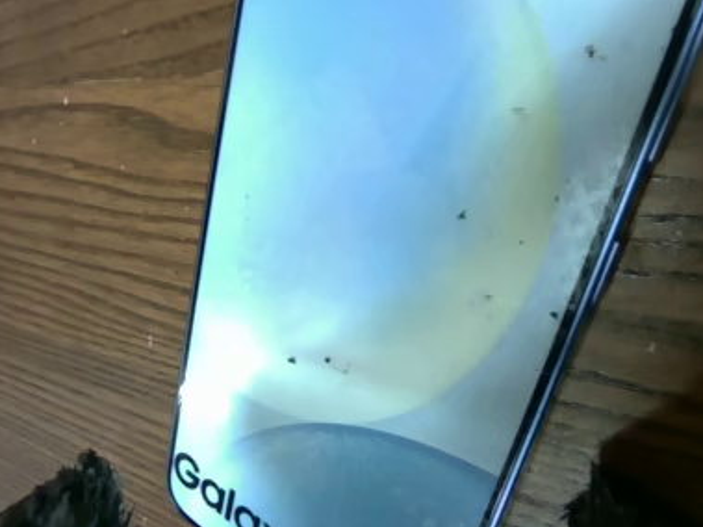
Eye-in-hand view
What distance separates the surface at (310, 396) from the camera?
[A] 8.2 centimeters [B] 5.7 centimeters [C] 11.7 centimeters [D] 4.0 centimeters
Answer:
C
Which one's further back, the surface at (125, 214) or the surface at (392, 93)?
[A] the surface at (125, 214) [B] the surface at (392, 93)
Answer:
A
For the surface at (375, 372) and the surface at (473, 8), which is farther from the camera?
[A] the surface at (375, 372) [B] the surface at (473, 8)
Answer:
A
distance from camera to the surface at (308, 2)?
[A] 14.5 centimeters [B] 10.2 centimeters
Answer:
B
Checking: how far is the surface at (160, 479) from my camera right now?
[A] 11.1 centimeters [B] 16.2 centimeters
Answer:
B
